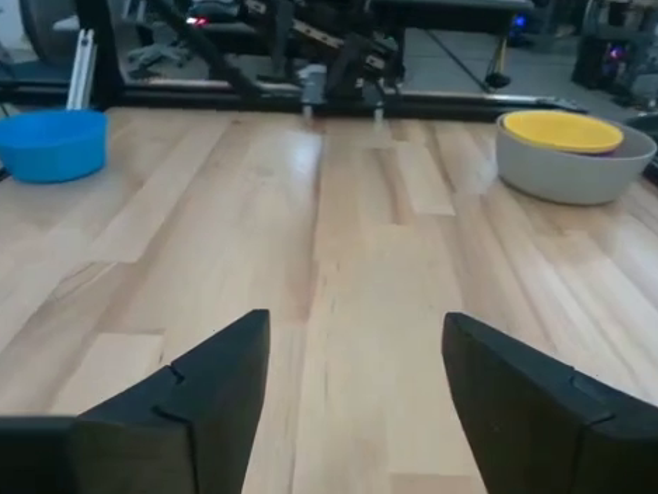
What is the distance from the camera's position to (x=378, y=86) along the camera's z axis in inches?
28.17

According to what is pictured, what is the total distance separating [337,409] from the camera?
26.1 cm

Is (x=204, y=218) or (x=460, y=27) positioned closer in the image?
(x=204, y=218)

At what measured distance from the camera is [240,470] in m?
0.082

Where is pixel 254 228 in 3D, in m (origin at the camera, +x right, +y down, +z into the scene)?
(-0.068, -0.017, 0.412)

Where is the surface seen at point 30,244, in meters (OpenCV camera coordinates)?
(-0.248, -0.002, 0.371)

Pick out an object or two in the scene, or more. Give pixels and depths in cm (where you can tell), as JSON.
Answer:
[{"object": "yellow bowl", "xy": [561, 131], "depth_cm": 52.5}, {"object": "grey bowl", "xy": [575, 169], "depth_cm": 44.1}, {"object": "light blue bowl", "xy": [48, 142]}]

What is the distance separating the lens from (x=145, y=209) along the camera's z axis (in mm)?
428

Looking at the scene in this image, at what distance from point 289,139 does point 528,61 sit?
527.4 cm

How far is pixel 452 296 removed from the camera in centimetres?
35.0

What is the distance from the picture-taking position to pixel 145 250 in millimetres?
374

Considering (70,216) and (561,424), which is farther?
(70,216)

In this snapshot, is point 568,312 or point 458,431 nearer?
point 458,431

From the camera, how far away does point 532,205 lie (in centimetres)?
47.9

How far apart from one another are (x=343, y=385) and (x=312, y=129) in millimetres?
438

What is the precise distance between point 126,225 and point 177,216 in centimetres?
4.4

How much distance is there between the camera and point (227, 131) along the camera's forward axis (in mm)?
614

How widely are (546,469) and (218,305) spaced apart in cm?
28.2
